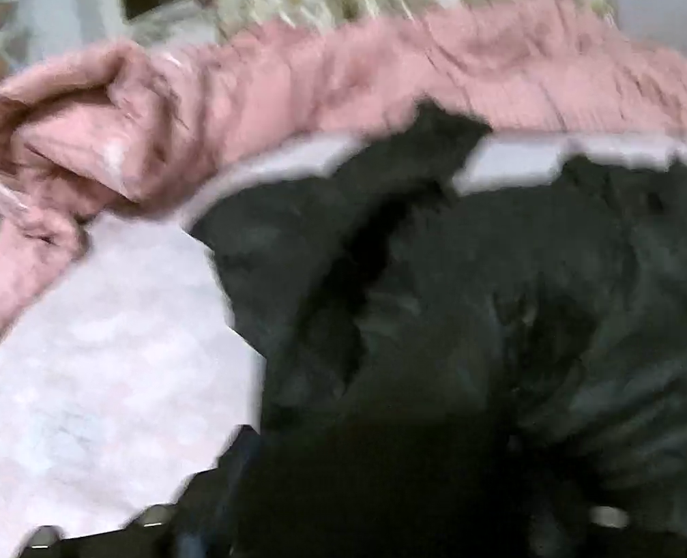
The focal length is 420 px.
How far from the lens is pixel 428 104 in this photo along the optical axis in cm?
48.6

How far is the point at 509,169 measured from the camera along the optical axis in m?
0.41

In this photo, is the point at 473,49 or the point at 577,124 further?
the point at 473,49

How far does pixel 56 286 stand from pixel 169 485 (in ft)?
1.06

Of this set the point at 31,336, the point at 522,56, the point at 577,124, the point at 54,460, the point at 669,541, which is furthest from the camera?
the point at 522,56

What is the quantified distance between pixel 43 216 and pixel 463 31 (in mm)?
704

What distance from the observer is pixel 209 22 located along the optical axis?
1.12 meters

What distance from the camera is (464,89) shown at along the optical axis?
53.7 centimetres

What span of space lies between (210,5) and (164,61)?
0.86 meters

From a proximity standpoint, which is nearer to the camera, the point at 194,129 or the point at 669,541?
the point at 669,541

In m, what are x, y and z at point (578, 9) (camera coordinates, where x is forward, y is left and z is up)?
(0.661, -0.485, 0.603)

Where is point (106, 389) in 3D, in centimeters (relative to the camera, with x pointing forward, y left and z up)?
(23.4, 15.6, -6.7)

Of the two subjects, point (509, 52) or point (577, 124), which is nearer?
point (577, 124)

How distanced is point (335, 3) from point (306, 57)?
589mm

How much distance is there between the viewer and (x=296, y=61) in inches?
22.71

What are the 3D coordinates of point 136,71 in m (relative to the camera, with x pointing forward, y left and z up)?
(0.385, 0.232, 0.235)

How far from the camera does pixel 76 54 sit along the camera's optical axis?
14.42 inches

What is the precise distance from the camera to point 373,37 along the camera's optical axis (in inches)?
23.90

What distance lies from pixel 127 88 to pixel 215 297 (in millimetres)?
284

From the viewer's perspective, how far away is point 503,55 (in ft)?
2.04

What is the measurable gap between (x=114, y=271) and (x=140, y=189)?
0.10 meters

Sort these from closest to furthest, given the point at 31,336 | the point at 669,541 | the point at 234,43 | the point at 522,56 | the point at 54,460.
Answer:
the point at 669,541 → the point at 54,460 → the point at 31,336 → the point at 522,56 → the point at 234,43

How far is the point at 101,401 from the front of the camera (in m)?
0.23
